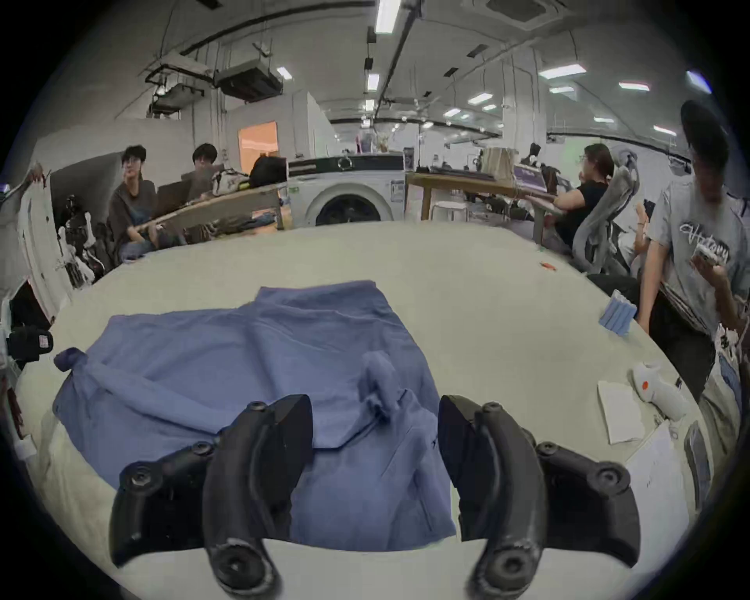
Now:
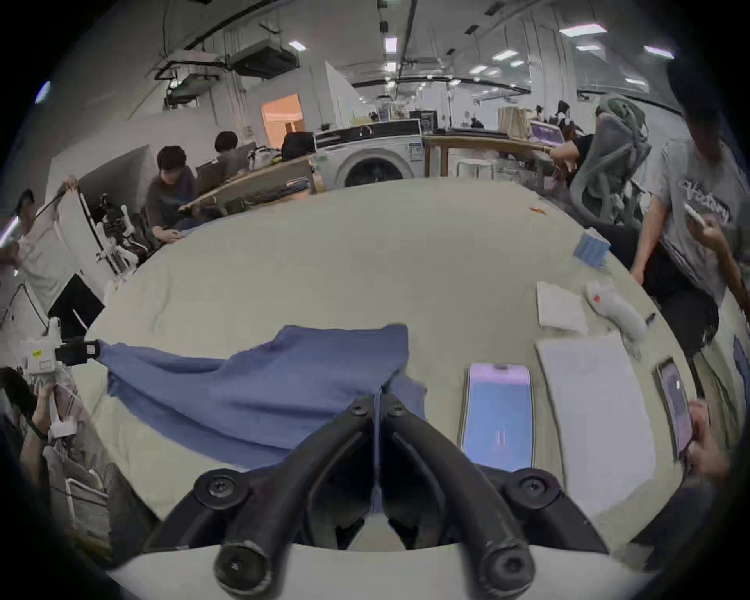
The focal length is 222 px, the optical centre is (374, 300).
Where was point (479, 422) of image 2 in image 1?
out of view
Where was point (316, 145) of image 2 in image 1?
[289, 174]
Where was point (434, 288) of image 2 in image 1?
hidden
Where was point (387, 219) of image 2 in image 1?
[378, 277]
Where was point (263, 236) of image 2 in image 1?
[208, 285]
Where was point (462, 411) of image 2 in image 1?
out of view
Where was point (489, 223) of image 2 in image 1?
[510, 287]
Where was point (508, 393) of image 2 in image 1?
out of view
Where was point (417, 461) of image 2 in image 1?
on the gripper
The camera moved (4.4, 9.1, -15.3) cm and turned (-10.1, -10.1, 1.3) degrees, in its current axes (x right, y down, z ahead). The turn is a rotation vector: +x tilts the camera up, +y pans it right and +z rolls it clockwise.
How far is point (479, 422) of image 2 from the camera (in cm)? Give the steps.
Match in image 1: out of view, so can't triangulate
Estimated depth ≈ 16.7 cm
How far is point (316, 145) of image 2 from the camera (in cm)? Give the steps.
Match in image 1: (289, 174)
Lens distortion: too large to triangulate
Estimated depth ≈ 102.3 cm
